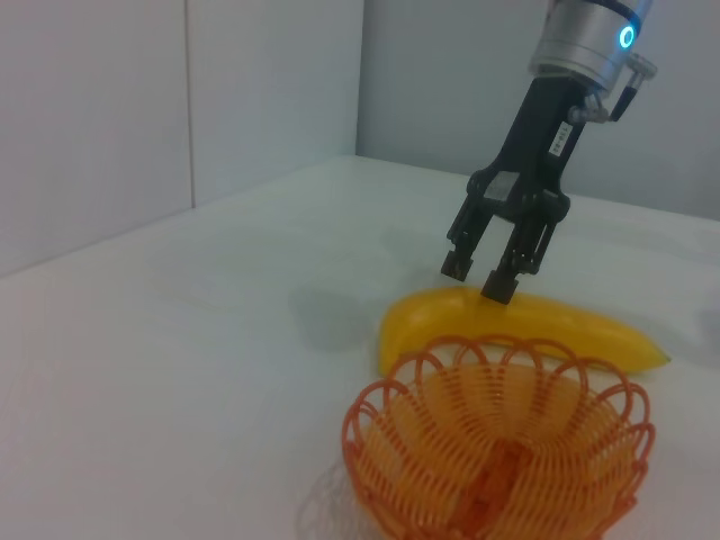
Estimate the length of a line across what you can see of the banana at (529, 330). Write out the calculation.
Real span ≈ 17.6 cm
Edges: (378, 330), (637, 330)
Span in the image = 637 - 378 = 259 px
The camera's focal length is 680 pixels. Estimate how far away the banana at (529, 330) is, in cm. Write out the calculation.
Distance = focal length · real span / span in the image = 680 · 17.6 / 259 = 46.2 cm
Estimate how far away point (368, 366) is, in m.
0.45
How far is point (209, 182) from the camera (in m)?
0.76
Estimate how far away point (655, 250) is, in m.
0.71
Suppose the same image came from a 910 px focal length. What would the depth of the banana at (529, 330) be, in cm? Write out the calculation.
Distance = focal length · real span / span in the image = 910 · 17.6 / 259 = 61.8 cm
